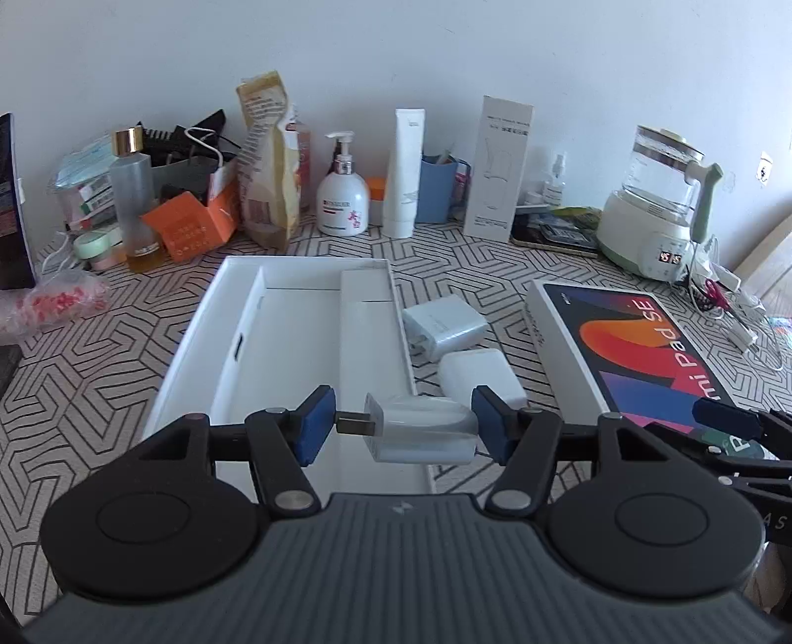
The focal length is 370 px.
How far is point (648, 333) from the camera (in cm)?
30.9
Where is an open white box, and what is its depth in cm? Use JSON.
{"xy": [277, 347], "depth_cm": 30.5}
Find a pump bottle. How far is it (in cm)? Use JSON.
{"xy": [343, 198], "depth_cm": 48.0}
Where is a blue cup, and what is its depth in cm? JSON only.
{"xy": [437, 188], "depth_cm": 54.3}
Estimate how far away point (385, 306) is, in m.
0.319
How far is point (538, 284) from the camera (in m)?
0.362
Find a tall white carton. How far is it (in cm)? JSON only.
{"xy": [500, 169], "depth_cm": 48.9}
